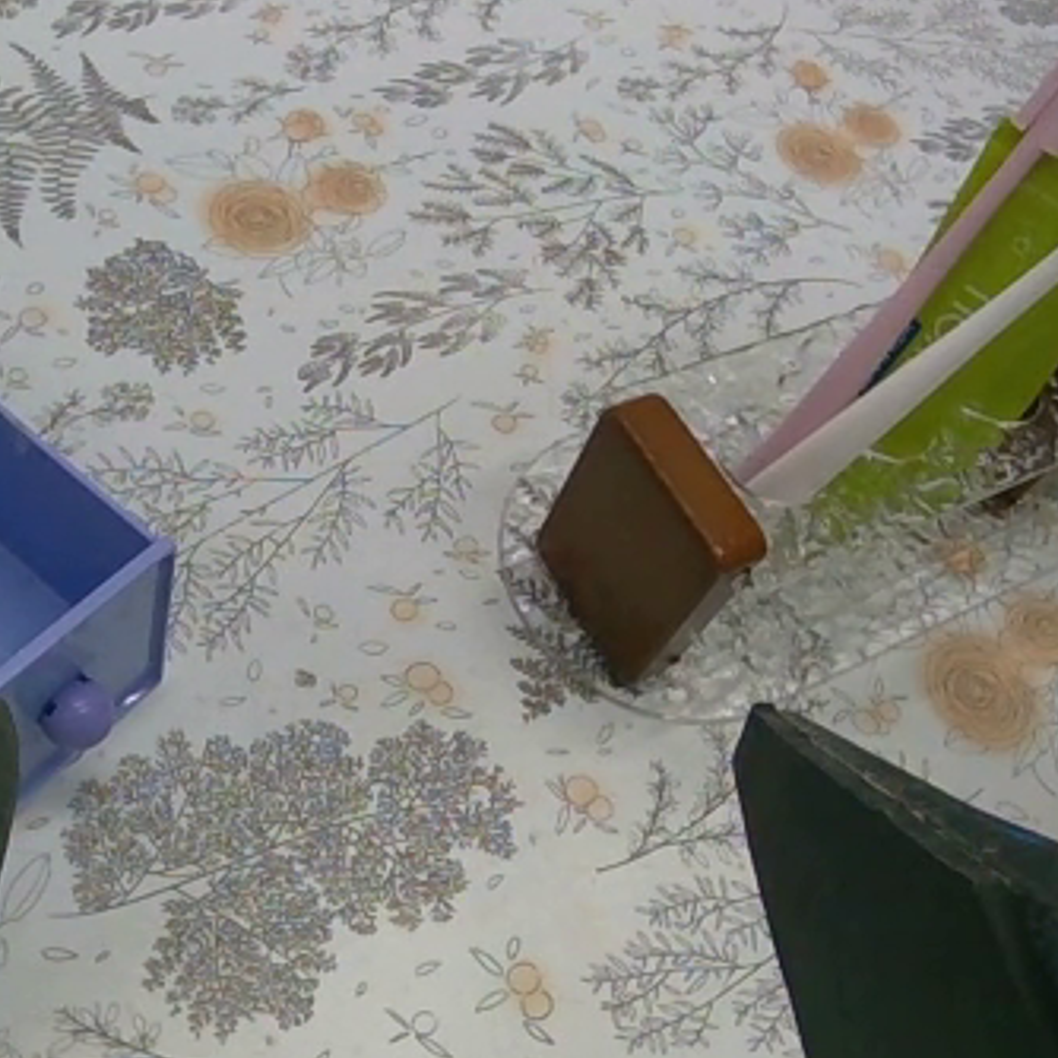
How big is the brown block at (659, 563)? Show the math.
True size ≈ 6.1 cm
Opposite edges: (579, 460), (705, 622)
Apparent size = √((705 - 579)² + (622 - 460)²) = 205 px
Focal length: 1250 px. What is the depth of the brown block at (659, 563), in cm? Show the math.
Depth = focal length × true size / apparent size = 1250 × 6.1 / 205 = 37.2 cm
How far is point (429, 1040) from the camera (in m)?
0.336
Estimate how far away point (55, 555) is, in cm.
36.3
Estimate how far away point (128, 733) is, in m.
0.365
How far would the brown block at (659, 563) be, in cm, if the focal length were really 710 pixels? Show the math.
Depth = focal length × true size / apparent size = 710 × 6.1 / 205 = 21.1 cm
